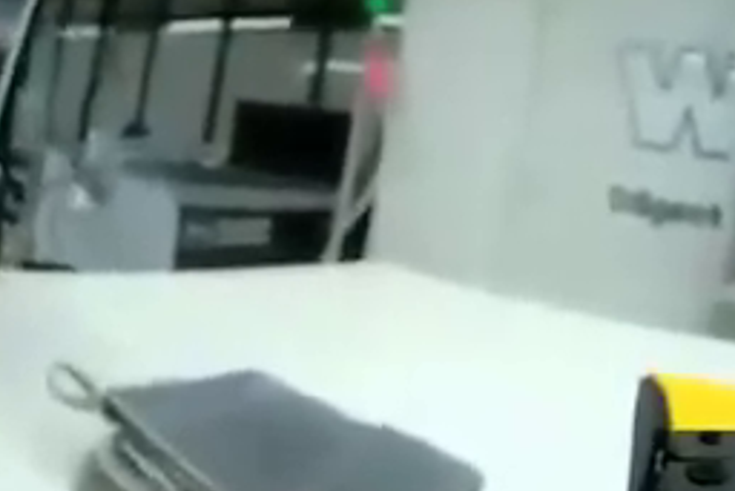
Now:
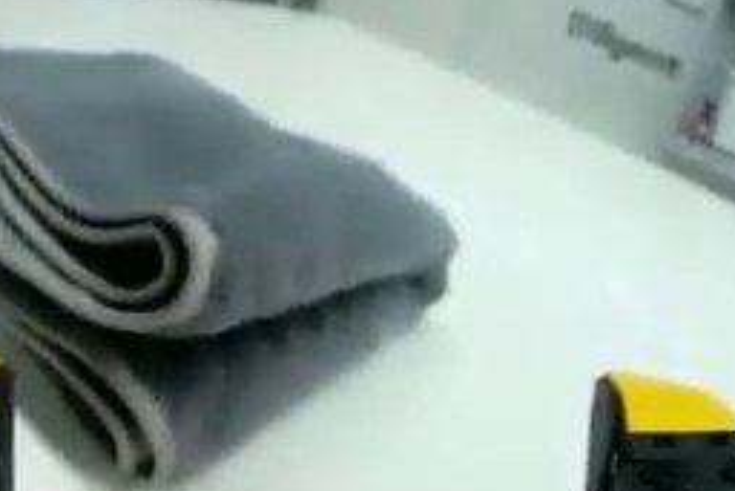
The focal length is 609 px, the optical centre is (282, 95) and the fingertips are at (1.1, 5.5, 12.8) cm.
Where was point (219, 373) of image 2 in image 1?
out of view
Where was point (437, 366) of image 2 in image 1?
out of view
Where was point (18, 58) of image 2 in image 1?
[158, 390]
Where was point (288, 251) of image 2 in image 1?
out of view
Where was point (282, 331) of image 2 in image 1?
out of view
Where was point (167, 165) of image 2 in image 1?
[281, 461]
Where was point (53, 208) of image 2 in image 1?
out of view
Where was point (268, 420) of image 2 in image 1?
out of view
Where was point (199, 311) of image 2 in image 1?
out of view
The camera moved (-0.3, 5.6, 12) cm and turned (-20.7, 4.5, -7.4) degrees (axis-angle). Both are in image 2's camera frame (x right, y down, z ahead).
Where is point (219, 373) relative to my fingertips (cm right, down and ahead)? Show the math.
Match in image 1: out of view, so can't triangulate
Depth ≈ 16.1 cm
Right of the camera ≈ -1.8 cm
Down from the camera ≈ 8.0 cm
Offset = (right, down, depth) - fingertips = (-1.8, 8.0, 16.1) - (1.1, 5.5, 12.8) = (-2.9, 2.5, 3.3) cm
Between the fingers? no
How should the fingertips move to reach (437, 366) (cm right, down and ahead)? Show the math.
Match in image 1: out of view, so can't triangulate
Depth ≈ 22.6 cm
Right of the camera ≈ 6.4 cm
Down from the camera ≈ 11.1 cm
Offset = (right, down, depth) - fingertips = (6.4, 11.1, 22.6) - (1.1, 5.5, 12.8) = (5.3, 5.6, 9.8) cm
Between the fingers? no
